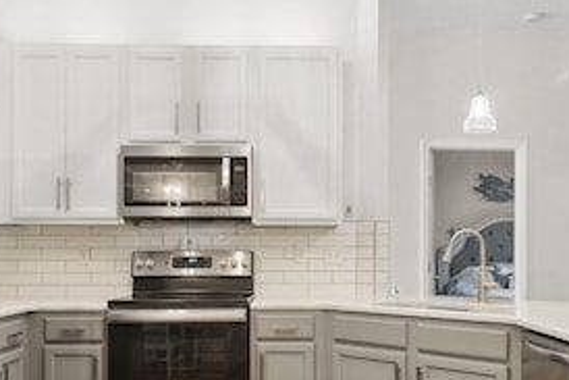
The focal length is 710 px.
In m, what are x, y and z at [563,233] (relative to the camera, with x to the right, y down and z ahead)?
(2.24, 0.36, 5.64)

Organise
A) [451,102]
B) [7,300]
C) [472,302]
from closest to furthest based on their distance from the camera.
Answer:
[472,302] < [7,300] < [451,102]

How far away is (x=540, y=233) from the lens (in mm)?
5635

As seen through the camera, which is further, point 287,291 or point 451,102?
point 451,102

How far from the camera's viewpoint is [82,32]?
451cm

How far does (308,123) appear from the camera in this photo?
13.7ft

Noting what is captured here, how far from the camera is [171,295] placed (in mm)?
4245

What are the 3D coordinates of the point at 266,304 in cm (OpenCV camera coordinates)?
(-10, 62, 381)

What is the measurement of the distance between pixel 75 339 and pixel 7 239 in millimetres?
1005

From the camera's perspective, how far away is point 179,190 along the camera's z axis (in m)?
4.06

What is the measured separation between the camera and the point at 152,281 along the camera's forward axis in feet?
14.0

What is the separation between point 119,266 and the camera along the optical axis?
436 centimetres

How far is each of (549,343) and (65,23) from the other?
3.40 metres

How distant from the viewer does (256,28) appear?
176 inches

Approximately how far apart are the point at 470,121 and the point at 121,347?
2.31 metres

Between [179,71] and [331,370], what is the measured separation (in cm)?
191

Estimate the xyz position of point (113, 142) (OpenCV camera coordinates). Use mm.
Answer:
(-984, -264, 4151)

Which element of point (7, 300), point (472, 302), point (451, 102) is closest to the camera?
point (472, 302)

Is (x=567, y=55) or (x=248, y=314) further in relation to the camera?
(x=567, y=55)

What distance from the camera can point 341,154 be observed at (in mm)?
4176

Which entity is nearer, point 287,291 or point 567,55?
point 287,291

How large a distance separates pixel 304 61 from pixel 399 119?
178 cm

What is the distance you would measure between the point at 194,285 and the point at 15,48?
170cm
